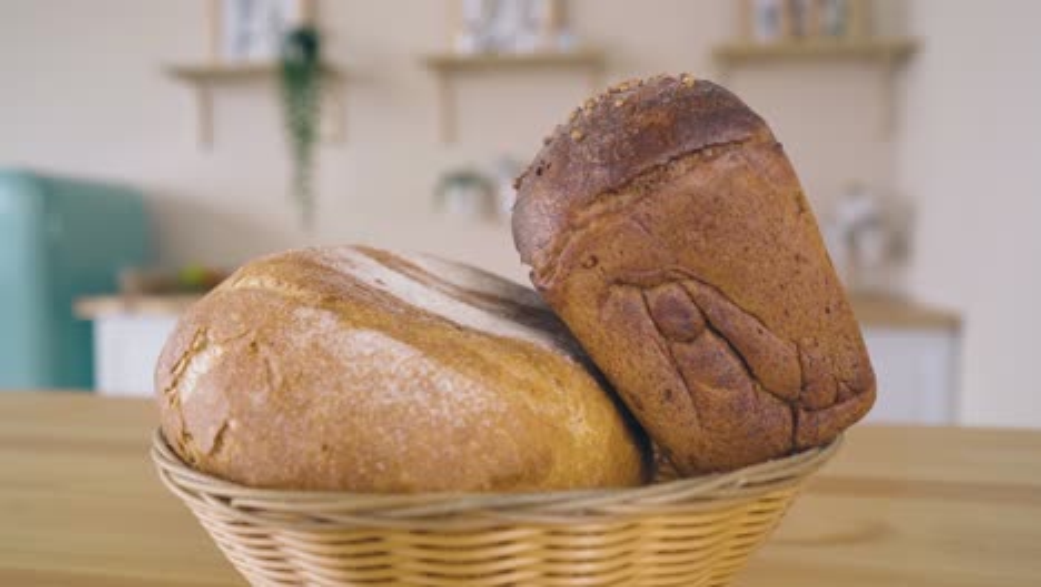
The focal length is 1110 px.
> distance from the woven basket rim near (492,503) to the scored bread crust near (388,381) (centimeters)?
7.8 centimetres
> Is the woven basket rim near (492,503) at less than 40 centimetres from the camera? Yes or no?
No
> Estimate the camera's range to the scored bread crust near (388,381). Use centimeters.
52.4 centimetres
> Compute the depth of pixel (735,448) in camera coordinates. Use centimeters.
55.0 centimetres
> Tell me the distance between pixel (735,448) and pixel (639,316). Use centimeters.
8.1 centimetres
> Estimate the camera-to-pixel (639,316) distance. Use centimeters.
54.9 centimetres
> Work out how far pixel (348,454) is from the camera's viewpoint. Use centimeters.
51.4 centimetres
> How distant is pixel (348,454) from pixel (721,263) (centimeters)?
20.2 centimetres
